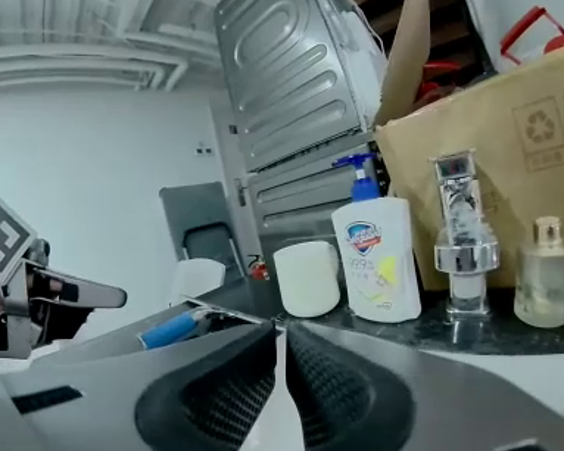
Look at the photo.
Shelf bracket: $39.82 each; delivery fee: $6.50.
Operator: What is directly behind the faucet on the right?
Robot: A cardboard box.
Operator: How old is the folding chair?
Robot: Can't tell from the photo.
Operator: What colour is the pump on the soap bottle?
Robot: The pump is blue.
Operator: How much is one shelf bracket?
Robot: $39.82
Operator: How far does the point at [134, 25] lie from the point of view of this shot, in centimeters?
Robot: 119.2 cm.
